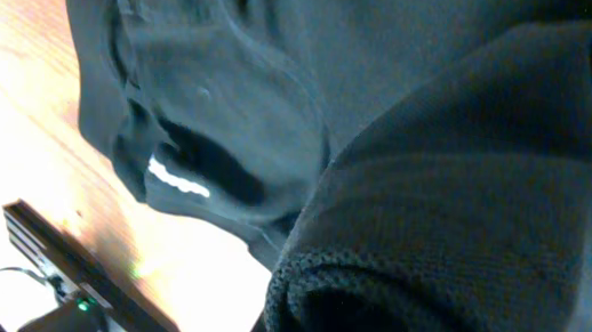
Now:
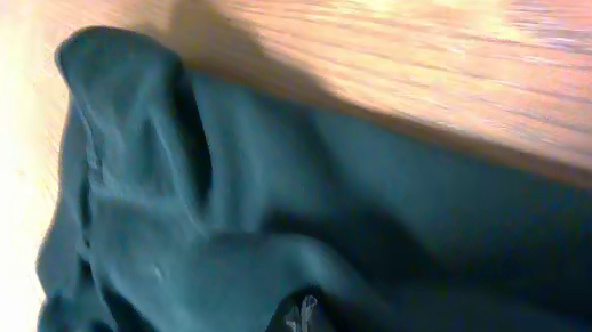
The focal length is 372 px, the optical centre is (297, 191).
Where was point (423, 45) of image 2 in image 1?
out of view
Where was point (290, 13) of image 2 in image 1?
out of view
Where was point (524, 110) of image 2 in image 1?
out of view
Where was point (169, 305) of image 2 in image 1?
[215, 110]
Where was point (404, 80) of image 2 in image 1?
out of view
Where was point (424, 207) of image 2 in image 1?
out of view
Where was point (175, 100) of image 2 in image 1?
out of view
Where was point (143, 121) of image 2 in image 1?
out of view
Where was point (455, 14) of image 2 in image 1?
out of view
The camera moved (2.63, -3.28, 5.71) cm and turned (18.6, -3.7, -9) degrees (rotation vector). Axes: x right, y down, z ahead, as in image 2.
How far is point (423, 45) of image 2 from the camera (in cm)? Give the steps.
In image 1: out of view, so can't triangulate
Depth by eye ≈ 11.6 cm
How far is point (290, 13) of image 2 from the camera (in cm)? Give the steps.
In image 1: out of view, so can't triangulate
Depth by eye ≈ 14.9 cm
